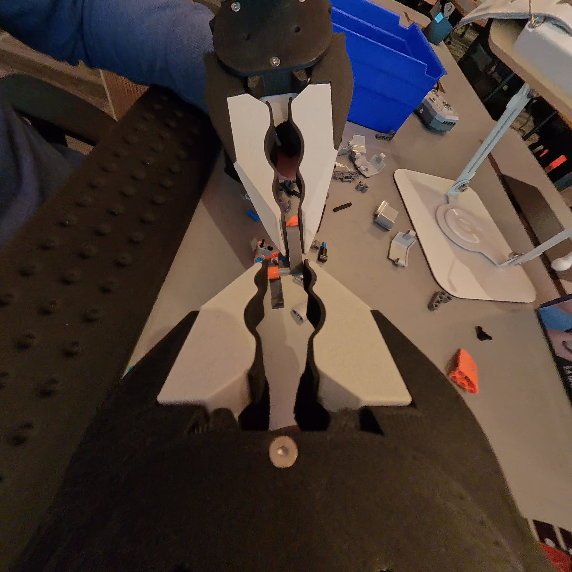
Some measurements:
Question: What's the range from the camera to the assembly at pixel (x=274, y=272)? No need to be exact.
Answer: 6 in.

Question: What's the depth of the dark dimpled mat at pixel (x=108, y=247) in this frame? No need to be exact.
Answer: 7 in.

Question: What distance is the spot at (x=37, y=536) from the camera at? No need to be exact.
Answer: 4 in.

Question: Estimate the camera's range to the spot at (x=67, y=84). No need to be exact.
Answer: 53 in.

